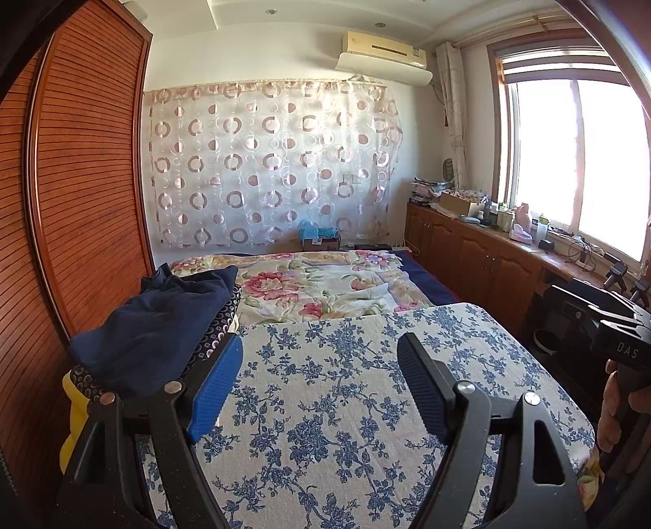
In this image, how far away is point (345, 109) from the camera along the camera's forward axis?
5.830 ft

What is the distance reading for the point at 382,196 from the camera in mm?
2145

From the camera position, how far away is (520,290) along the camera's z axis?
110.3 centimetres

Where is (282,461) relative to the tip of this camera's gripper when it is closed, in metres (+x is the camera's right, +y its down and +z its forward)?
(-0.041, 0.180, 0.098)

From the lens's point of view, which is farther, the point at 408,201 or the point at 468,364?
the point at 408,201

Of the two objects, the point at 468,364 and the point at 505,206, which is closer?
the point at 468,364

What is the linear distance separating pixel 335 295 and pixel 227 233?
1356 millimetres

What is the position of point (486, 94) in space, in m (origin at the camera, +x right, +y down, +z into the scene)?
(1.397, -1.500, 1.336)

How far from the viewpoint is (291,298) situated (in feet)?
3.515

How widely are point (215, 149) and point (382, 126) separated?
1.425 m

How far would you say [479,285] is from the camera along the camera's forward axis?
1438 millimetres

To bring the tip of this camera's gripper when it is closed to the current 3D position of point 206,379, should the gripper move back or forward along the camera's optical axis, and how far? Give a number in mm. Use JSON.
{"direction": "back", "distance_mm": 52}

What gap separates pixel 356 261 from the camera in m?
1.461

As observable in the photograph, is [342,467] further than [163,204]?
No

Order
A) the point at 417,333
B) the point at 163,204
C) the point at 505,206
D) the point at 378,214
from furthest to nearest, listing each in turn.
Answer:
1. the point at 378,214
2. the point at 163,204
3. the point at 505,206
4. the point at 417,333

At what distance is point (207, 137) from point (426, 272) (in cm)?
188.7

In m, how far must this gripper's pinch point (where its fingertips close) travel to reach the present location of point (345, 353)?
0.294

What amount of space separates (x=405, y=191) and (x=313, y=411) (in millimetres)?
2252

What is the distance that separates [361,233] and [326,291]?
4.045 ft

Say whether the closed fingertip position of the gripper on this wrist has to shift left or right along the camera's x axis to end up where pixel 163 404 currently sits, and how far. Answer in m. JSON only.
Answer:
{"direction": "left", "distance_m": 0.052}

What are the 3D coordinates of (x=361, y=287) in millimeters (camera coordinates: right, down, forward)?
(206, 66, 1193)

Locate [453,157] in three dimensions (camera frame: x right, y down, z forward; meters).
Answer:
(1.203, -1.043, 1.849)

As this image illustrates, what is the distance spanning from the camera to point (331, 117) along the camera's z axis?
1.794m

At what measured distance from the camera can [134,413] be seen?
0.059 metres

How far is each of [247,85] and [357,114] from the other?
0.955 meters

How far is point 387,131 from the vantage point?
1907 mm

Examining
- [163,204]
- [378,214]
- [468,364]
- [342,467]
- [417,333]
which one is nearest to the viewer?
[342,467]
